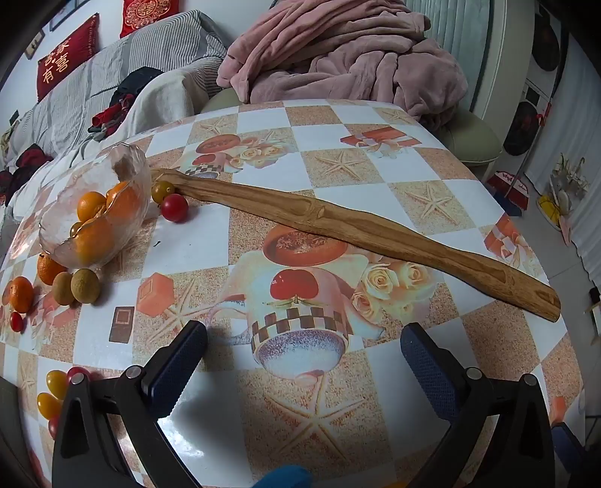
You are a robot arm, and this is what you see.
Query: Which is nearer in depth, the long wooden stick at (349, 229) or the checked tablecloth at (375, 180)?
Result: the long wooden stick
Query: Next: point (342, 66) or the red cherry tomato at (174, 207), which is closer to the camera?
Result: the red cherry tomato at (174, 207)
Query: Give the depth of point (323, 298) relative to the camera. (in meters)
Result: 0.125 meters
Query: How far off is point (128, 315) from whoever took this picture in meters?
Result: 0.115 meters
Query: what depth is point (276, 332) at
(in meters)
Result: 0.114 meters
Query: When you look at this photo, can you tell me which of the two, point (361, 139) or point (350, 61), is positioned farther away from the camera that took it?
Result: point (350, 61)
